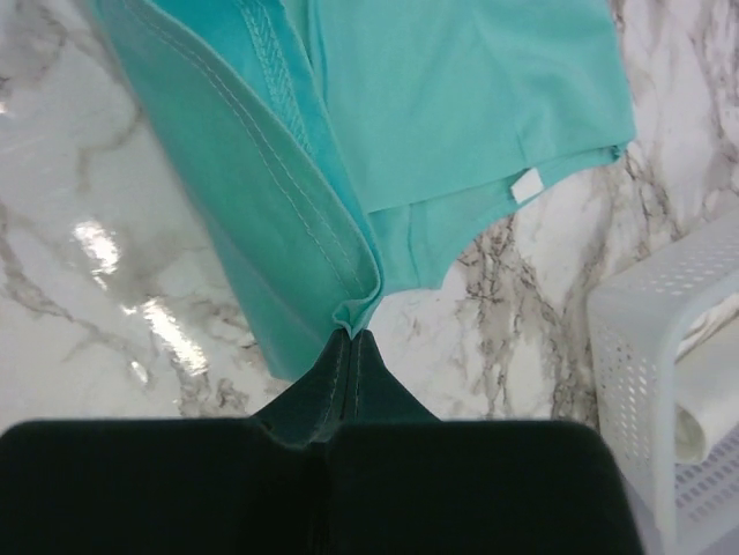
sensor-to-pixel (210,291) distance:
266mm
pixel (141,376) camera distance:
266mm
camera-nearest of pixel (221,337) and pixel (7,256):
pixel (7,256)
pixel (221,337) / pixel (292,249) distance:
133mm
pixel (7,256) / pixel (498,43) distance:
300mm
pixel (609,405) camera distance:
394mm
